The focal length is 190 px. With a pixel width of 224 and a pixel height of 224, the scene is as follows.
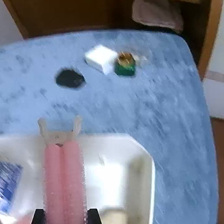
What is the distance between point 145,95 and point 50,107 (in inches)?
7.10

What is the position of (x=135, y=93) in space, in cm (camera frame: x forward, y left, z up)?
(36.6, -4.4, 3.6)

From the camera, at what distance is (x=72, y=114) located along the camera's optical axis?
34.8 centimetres

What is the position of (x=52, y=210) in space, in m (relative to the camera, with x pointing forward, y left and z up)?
(0.101, 0.034, -0.058)

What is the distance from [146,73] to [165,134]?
14.2 cm

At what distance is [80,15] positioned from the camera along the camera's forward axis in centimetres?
130.5

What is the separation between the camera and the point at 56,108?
0.358 metres

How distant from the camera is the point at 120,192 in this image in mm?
258

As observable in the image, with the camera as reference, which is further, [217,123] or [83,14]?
[83,14]

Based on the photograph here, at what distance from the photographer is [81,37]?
497mm

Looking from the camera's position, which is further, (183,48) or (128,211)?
(183,48)

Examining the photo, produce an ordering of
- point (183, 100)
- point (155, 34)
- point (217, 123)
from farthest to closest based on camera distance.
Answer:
1. point (217, 123)
2. point (155, 34)
3. point (183, 100)

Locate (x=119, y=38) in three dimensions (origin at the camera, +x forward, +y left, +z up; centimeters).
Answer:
(47.8, -2.6, 19.1)

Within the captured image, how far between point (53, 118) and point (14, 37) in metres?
1.323

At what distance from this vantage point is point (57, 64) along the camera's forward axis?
1.432ft

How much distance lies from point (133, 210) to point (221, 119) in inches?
42.03

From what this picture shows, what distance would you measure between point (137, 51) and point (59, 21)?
115.2cm

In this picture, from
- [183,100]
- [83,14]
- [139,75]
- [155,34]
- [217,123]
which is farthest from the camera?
[83,14]

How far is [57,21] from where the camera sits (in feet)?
4.440

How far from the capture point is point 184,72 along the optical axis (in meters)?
0.394

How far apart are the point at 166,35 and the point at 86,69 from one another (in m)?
0.243

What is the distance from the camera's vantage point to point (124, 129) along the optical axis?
322 millimetres

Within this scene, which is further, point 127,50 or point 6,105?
point 127,50
